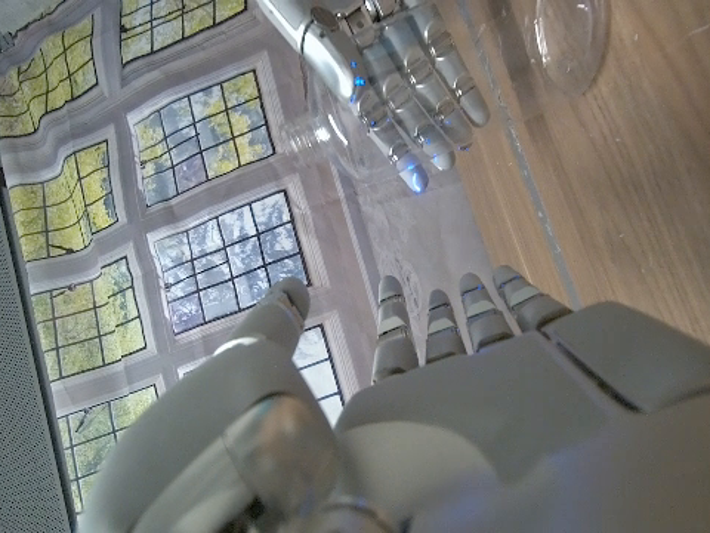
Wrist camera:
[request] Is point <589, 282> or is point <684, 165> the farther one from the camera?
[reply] Given point <589, 282> and point <684, 165>, the farther one from the lens is point <589, 282>.
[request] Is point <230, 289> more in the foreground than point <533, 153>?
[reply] no
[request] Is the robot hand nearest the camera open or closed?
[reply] Open, with fingers extended
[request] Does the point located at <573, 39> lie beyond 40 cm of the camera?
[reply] no
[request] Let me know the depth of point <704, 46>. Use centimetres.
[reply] In camera coordinates, point <704, 46> has a depth of 10.4 cm.
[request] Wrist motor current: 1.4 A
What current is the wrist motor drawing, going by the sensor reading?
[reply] The wrist motor is drawing 1.4 A.
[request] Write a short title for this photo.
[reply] Robot hands by mirrored windows
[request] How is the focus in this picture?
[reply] The picture is a little soft and grainy, with the nearest parts of the hand looking the blurriest.
